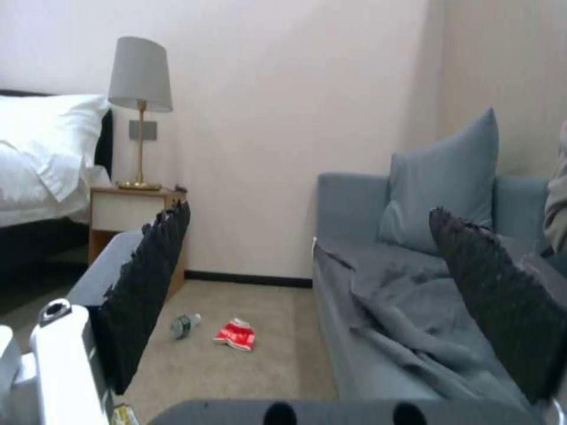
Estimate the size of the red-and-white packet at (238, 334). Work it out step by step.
Real span ≈ 15.2 cm
Opposite edges: (221, 329), (254, 339)
Span in the image = √((254 − 221)² + (339 − 329)²) = 34 px
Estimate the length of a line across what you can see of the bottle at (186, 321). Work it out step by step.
Real span ≈ 13.2 cm
Opposite edges: (173, 335), (194, 314)
Span in the image = √((194 − 173)² + (335 − 314)²) = 30 px
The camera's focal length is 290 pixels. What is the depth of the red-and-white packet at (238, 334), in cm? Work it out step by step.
Depth = focal length × real span ÷ span in the image = 290 × 15.2 ÷ 34 = 129.6 cm
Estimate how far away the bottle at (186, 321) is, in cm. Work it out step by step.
Depth = focal length × real span ÷ span in the image = 290 × 13.2 ÷ 30 = 127.6 cm
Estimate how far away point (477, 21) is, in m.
1.46
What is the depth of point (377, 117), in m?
1.86
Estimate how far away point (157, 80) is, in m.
1.52
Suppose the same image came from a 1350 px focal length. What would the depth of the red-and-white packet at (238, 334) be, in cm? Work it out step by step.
Depth = focal length × real span ÷ span in the image = 1350 × 15.2 ÷ 34 = 603.5 cm
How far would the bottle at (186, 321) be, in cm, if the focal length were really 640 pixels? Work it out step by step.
Depth = focal length × real span ÷ span in the image = 640 × 13.2 ÷ 30 = 281.6 cm
